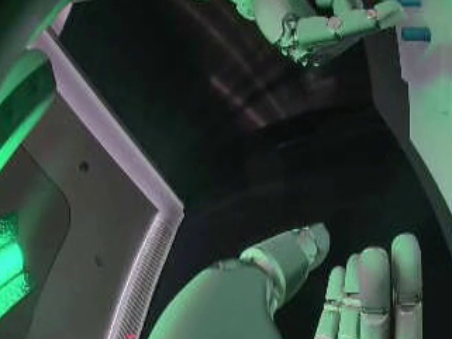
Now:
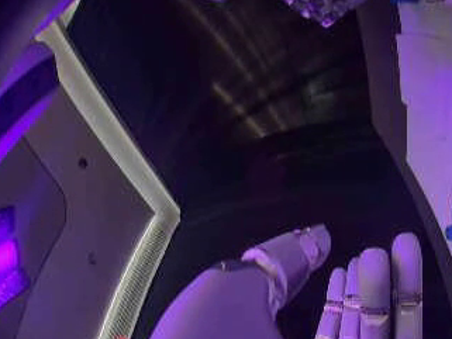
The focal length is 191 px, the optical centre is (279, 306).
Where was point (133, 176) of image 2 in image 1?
[134, 176]
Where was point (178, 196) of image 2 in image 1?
[180, 191]
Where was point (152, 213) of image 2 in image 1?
[156, 210]
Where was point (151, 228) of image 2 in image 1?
[155, 226]
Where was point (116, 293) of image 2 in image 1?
[123, 292]
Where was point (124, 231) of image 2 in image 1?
[128, 231]
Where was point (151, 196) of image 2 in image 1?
[153, 193]
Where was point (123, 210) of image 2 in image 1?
[126, 210]
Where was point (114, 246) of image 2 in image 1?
[119, 247]
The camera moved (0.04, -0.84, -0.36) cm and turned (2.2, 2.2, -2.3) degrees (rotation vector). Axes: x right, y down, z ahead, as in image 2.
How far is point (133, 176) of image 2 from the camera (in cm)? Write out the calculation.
Match in image 1: (134, 176)
Lens distortion: too large to triangulate
Estimated depth ≈ 122.4 cm
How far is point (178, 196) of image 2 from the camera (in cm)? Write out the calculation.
Match in image 1: (180, 191)
Lens distortion: too large to triangulate
Estimated depth ≈ 164.1 cm
